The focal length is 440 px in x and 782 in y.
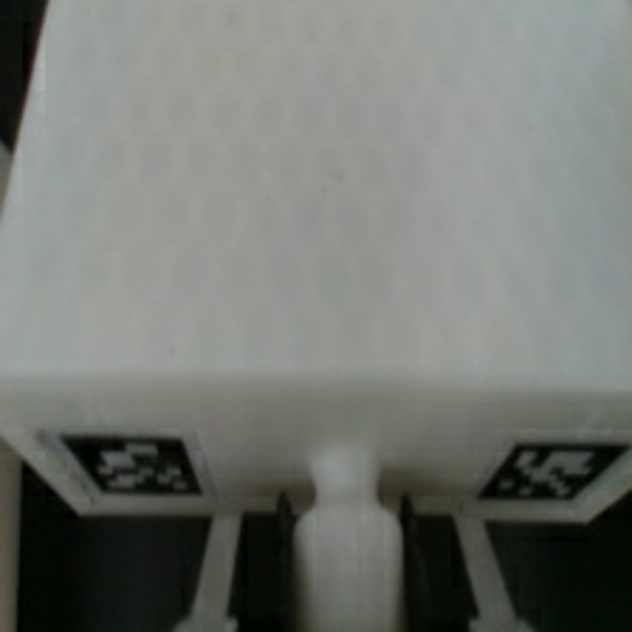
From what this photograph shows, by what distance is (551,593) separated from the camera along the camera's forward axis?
14.1 cm

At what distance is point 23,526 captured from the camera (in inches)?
5.43

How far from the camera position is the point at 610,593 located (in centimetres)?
14.2

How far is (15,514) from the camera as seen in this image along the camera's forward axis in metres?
0.138

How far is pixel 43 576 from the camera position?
0.443 feet

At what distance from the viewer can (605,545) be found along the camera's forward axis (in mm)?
145

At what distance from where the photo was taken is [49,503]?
5.51 inches

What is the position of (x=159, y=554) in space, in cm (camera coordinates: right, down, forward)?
(-5.0, 4.2, 13.8)

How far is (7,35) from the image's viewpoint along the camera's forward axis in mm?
174

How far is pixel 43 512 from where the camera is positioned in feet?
0.456
